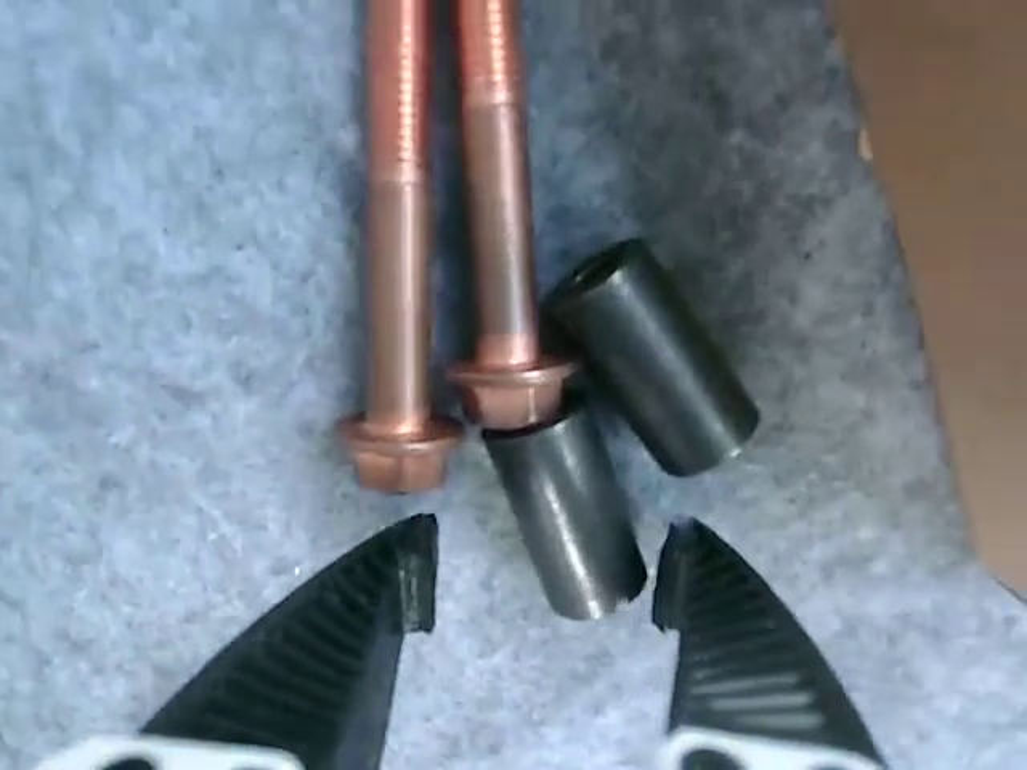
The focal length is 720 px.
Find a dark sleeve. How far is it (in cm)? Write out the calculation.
Position in the image: (565, 510)
Edge pixels: (518, 529), (621, 487)
Apparent size = √((621 - 518)² + (529 - 487)²) = 111 px
Physical size ≈ 1.7 cm
Depth = focal length · physical size / apparent size = 720 · 1.7 / 111 = 11.0 cm
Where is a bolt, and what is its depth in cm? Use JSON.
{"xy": [499, 210], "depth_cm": 10.3}
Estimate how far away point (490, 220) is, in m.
0.103
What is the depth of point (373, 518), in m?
0.126
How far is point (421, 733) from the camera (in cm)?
14.2
